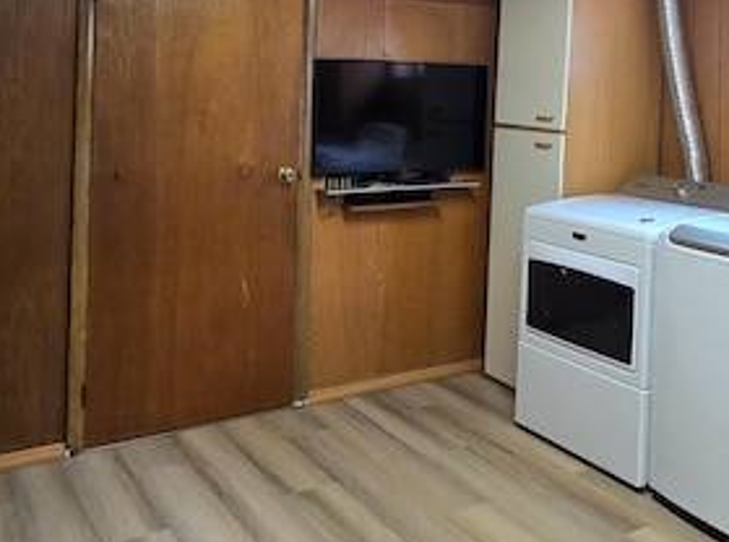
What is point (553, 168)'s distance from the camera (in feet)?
12.9

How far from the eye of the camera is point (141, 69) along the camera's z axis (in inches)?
144

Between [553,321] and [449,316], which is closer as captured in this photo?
[553,321]

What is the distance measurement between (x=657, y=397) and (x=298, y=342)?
5.60 ft

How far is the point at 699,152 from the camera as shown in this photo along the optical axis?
3.67 metres

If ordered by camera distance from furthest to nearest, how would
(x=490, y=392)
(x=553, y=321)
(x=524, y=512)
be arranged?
(x=490, y=392)
(x=553, y=321)
(x=524, y=512)

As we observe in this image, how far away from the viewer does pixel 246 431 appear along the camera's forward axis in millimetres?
3922

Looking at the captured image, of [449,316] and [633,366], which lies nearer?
[633,366]

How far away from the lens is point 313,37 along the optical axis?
3.97m

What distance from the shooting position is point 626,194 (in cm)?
389

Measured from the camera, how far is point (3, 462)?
3.61 m

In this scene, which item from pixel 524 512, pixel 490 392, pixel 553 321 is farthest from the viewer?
pixel 490 392

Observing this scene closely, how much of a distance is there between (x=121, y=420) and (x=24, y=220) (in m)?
0.86

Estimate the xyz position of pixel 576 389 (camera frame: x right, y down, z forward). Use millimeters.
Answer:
(834, 465, 3438)

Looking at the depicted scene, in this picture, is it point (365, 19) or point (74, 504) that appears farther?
point (365, 19)

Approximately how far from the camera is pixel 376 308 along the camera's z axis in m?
4.34

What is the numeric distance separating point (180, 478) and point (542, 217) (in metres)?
1.69

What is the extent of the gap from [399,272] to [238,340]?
0.83 metres

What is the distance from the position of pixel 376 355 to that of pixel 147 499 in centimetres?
139

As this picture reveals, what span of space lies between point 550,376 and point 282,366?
1.23 metres

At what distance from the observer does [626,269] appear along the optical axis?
3.14m

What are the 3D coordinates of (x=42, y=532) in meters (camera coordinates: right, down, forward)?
(-0.98, 0.82, 3.08)

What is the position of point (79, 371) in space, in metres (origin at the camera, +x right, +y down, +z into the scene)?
(-1.05, 0.38, 3.69)
